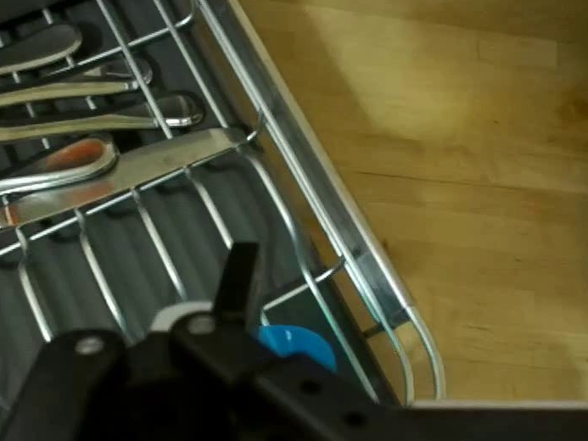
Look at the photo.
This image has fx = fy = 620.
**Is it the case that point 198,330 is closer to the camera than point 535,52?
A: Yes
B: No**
A: Yes

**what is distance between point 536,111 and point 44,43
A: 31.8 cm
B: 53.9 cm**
A: 31.8 cm

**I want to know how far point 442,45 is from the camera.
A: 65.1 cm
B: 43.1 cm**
B: 43.1 cm

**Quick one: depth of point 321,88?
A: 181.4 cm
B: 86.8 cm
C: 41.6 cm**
C: 41.6 cm

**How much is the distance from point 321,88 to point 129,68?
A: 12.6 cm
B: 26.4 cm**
A: 12.6 cm

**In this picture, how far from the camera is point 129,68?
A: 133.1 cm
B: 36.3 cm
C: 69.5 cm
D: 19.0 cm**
B: 36.3 cm

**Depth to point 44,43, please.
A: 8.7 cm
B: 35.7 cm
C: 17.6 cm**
B: 35.7 cm

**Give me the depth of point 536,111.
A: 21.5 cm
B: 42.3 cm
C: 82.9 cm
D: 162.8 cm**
B: 42.3 cm

